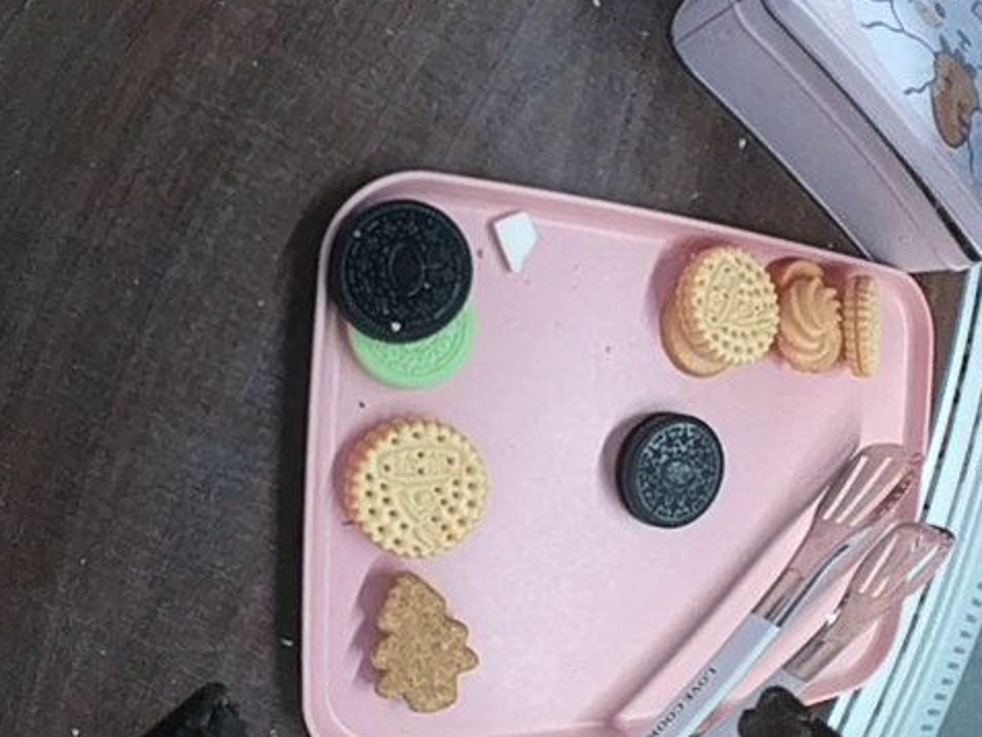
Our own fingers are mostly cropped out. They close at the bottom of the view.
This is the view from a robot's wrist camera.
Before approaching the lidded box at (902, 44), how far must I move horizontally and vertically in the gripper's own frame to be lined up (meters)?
0.17 m to the right, 0.12 m up
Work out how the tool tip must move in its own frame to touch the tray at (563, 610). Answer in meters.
0.03 m to the right, 0.10 m down, 0.14 m forward
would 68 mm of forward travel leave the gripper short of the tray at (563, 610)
yep
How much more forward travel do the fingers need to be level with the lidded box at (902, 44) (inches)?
8 in
